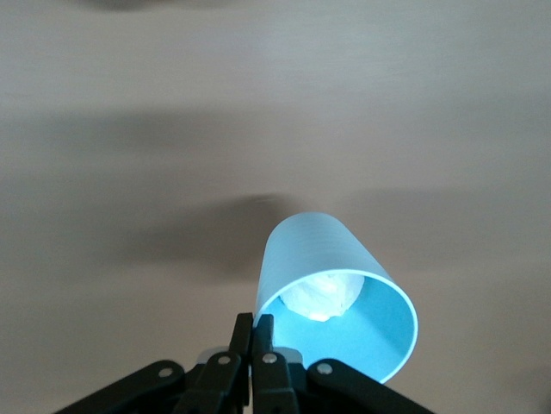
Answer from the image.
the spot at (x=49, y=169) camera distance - 26.5 cm
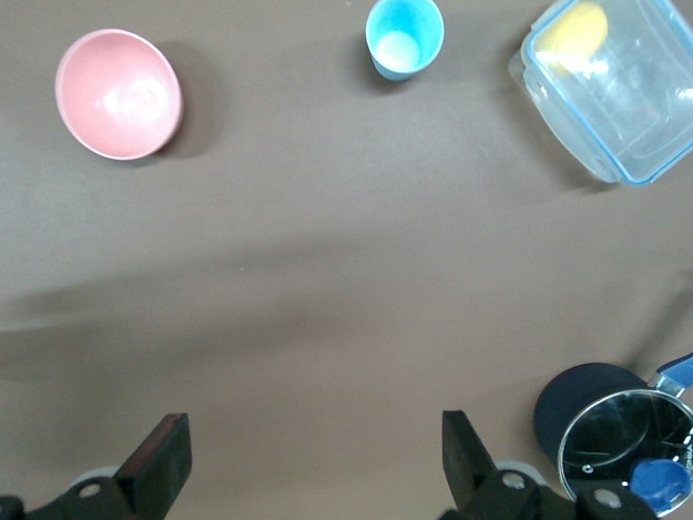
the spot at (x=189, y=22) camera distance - 49.5 cm
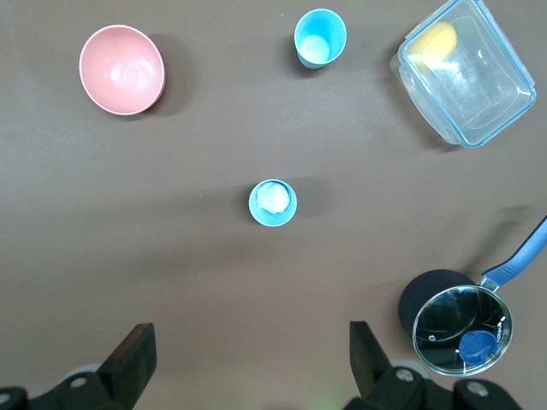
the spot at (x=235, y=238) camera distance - 62.3 cm
